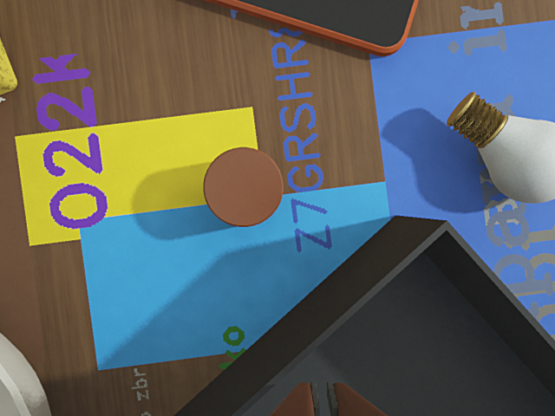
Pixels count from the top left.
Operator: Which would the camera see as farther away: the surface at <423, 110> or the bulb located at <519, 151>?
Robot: surface at <423, 110>
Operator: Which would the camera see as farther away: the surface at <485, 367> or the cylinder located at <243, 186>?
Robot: surface at <485, 367>
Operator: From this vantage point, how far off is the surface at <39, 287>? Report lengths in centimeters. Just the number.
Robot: 21
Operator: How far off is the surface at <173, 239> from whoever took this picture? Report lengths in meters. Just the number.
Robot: 0.21
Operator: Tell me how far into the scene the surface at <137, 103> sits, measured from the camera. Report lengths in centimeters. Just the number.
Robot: 21
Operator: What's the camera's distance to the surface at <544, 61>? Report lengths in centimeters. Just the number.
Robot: 21
